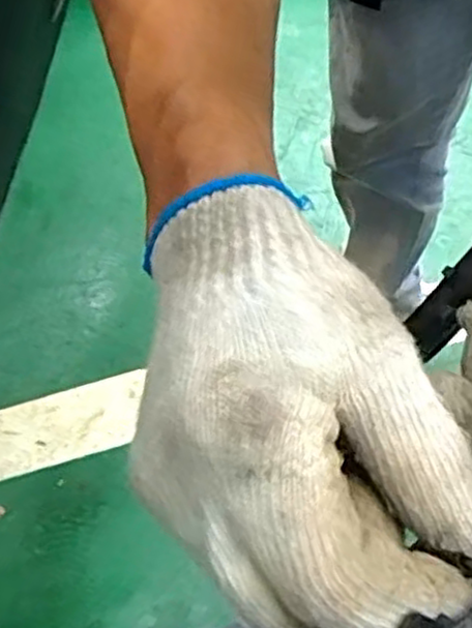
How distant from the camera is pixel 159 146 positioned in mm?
260

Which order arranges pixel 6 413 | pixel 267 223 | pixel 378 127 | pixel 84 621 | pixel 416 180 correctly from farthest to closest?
pixel 6 413 → pixel 84 621 → pixel 416 180 → pixel 378 127 → pixel 267 223

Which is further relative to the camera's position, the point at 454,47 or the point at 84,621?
the point at 84,621

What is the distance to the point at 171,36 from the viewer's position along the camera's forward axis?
0.897 ft

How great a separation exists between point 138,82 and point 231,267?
0.098 meters

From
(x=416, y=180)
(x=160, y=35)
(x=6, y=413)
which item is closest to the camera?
(x=160, y=35)

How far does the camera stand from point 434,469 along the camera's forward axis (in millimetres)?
207

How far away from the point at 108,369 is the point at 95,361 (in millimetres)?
22

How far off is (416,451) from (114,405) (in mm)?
926

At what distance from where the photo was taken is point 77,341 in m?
1.139

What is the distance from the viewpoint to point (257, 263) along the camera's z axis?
221 mm

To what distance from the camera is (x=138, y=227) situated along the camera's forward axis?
120.8 cm

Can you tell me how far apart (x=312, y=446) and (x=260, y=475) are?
0.58 inches

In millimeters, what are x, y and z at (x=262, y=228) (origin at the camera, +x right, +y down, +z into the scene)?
(8, -26, 231)

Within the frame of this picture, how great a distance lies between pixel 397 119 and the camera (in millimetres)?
696

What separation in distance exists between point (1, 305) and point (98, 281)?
0.482 feet

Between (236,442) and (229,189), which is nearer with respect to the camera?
(236,442)

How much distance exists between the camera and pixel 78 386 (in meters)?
1.123

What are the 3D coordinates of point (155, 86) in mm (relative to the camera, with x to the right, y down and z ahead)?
(-29, -83, 269)

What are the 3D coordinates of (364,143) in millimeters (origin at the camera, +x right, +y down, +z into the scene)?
(127, -168, 729)

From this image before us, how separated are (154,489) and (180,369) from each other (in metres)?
0.033

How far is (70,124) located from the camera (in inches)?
47.96

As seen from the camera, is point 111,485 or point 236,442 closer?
point 236,442
